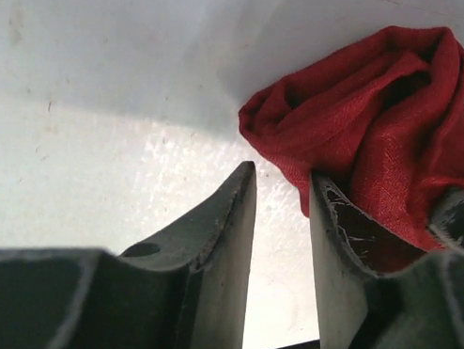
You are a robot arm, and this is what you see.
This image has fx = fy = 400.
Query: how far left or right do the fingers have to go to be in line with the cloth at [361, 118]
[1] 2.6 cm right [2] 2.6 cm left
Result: [1] 2.6 cm right
